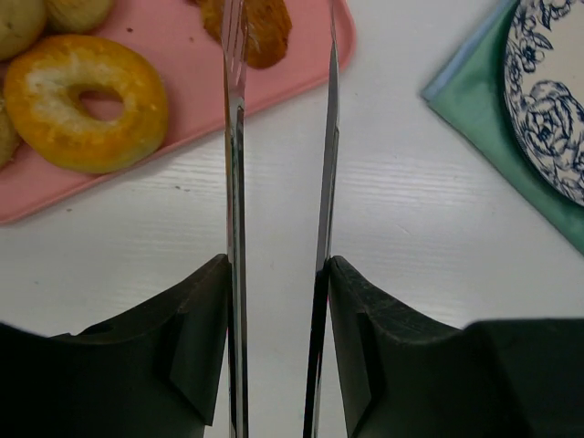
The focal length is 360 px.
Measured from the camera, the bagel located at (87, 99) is 24 cm away.
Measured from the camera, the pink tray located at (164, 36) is 25 cm away.
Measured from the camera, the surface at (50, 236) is 25 cm away.
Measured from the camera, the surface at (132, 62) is 22 cm away.
